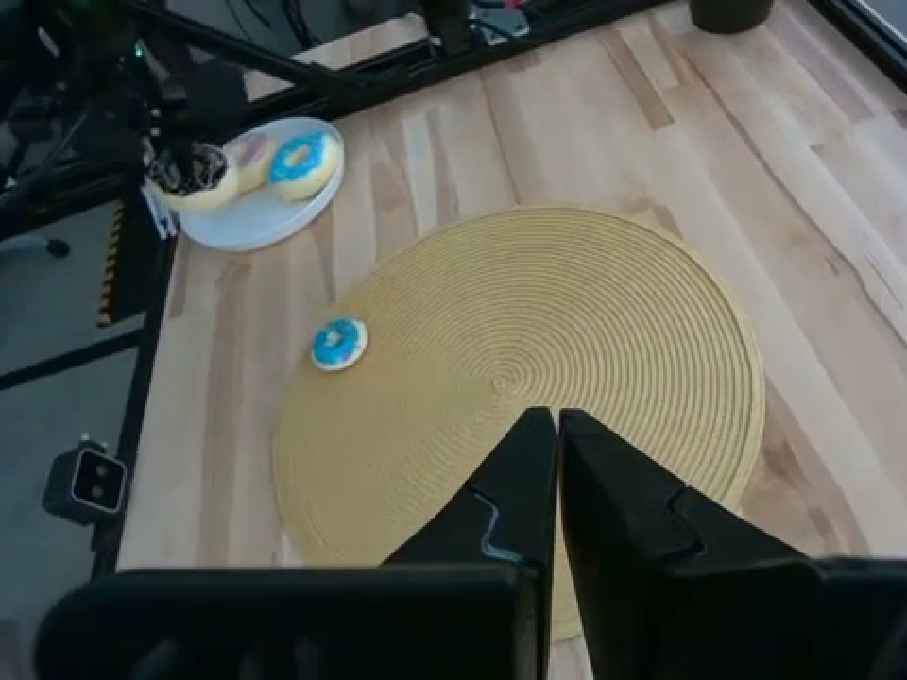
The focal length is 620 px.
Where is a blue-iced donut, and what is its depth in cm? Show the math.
Pixel: (307, 159)
Edges: (276, 191), (331, 136)
Size in pixels = √((331 - 276)² + (191 - 136)²) = 78 px
True size ≈ 8.2 cm
Distance = focal length × true size / size in pixels = 620 × 8.2 / 78 = 65.2 cm
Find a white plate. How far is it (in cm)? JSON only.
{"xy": [256, 220], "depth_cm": 63.9}
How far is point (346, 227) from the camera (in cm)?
61.5
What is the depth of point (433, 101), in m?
0.704
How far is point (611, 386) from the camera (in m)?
0.439
